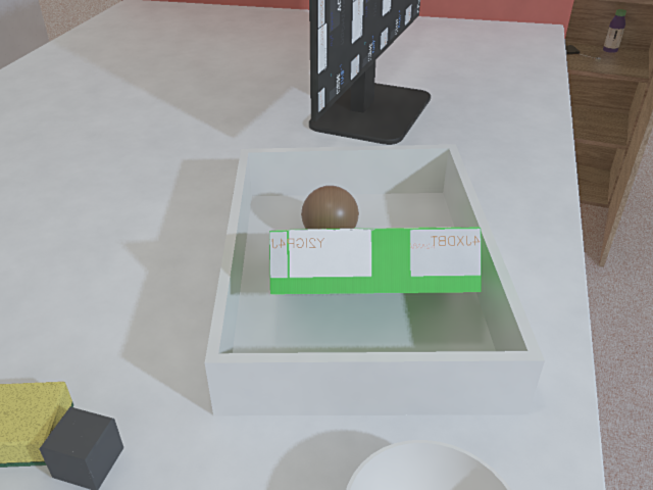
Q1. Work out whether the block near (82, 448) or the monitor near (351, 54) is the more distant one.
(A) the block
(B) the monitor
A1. B

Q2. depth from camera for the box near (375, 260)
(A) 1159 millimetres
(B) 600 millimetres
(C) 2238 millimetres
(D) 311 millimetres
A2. B

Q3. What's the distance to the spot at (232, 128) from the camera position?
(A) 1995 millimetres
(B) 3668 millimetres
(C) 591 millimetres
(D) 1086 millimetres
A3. D

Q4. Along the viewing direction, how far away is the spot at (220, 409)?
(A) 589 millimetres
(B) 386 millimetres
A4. A

